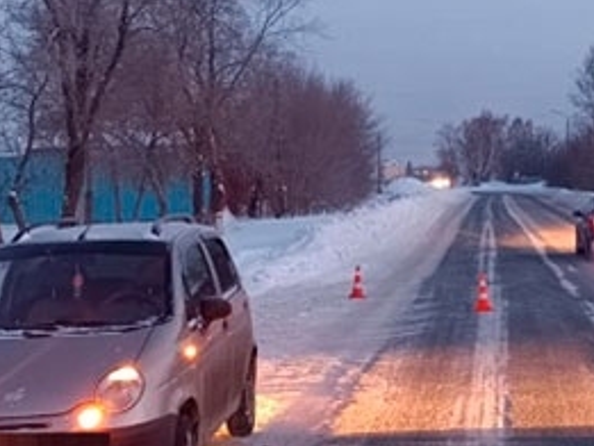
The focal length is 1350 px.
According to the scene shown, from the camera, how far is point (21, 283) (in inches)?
360

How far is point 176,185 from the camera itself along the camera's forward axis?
162 feet

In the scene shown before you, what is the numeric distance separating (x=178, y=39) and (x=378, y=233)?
14588mm

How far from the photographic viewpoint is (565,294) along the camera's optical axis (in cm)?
2241

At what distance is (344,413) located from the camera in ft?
36.4

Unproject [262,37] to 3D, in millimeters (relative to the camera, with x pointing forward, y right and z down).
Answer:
(49351, -1217, -6727)

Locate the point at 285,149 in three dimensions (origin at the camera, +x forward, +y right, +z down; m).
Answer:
(60.82, -0.48, -3.31)

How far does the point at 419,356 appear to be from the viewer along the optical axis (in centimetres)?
1468

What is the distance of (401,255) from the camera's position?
116 ft

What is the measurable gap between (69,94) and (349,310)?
1121 cm

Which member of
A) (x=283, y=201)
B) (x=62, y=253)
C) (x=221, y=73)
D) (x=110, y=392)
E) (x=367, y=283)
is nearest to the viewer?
(x=110, y=392)

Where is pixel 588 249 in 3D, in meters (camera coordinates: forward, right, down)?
(33.39, 7.29, 0.67)

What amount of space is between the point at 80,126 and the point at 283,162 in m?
31.4

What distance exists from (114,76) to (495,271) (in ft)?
30.8

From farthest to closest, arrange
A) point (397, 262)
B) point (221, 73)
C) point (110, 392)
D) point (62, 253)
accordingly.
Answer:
point (221, 73) → point (397, 262) → point (62, 253) → point (110, 392)

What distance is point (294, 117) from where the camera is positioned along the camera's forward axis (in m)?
61.9

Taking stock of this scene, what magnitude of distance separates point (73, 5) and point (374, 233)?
17812 mm

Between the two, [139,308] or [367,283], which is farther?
[367,283]

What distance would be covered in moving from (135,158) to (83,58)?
9.30 metres

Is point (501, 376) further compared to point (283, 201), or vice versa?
point (283, 201)

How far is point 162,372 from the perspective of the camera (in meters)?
7.80

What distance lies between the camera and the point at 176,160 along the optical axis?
4177 cm

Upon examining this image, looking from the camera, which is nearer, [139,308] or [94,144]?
[139,308]
